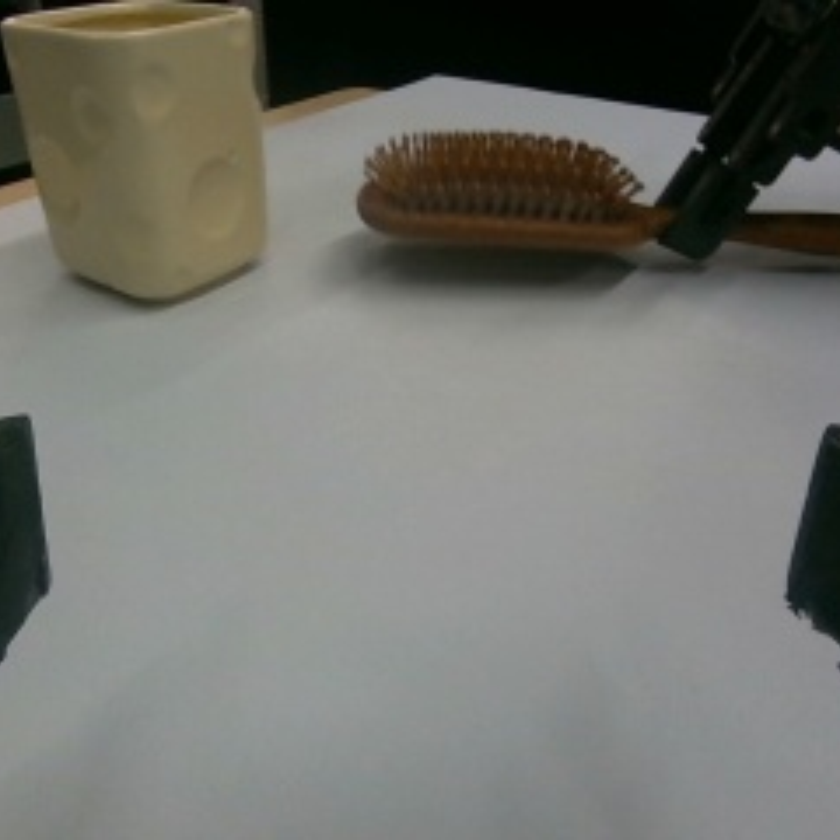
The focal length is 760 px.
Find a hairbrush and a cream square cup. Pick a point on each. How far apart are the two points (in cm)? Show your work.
Hairbrush: pixel (477, 187), depth ≈ 33.6 cm
Cream square cup: pixel (131, 71), depth ≈ 27.6 cm
Offset in the image plane ≈ 13.9 cm
Depth offset = 33.6 - 27.6 = 6.0 cm
Total distance = √(offset in the image plane² + depth offset²) = √(13.9² + 6.0²) = 15.1 cm
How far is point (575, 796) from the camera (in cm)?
15.6
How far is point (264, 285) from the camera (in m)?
0.353
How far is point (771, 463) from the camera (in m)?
0.243
